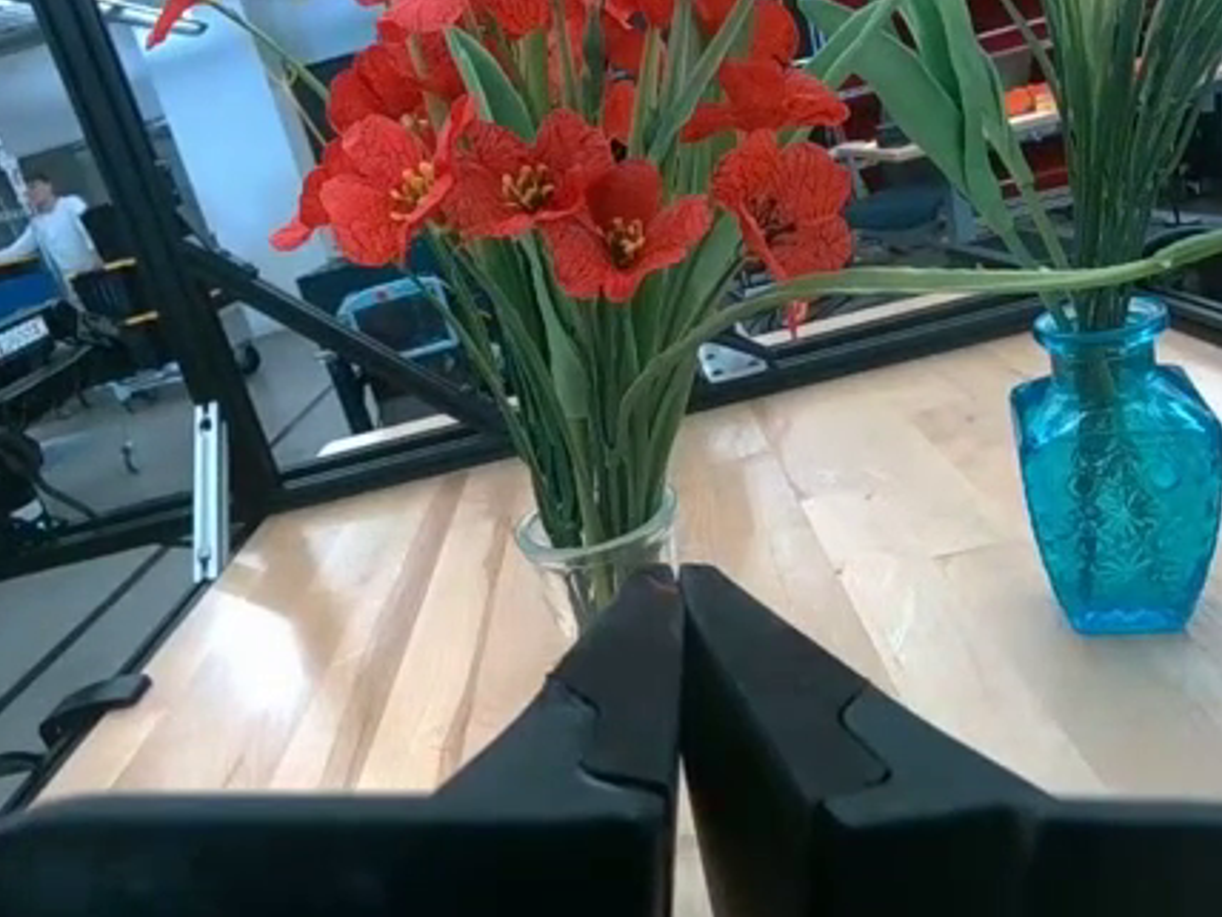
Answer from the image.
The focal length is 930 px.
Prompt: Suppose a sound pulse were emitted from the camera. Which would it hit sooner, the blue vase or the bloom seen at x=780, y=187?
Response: the bloom

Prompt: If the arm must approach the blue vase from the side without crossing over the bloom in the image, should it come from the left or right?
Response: right

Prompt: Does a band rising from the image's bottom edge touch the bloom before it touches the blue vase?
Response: no

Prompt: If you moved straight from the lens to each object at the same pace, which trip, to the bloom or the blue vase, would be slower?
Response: the blue vase

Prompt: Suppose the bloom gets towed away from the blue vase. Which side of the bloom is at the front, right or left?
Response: left

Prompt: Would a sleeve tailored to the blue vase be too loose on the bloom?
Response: yes

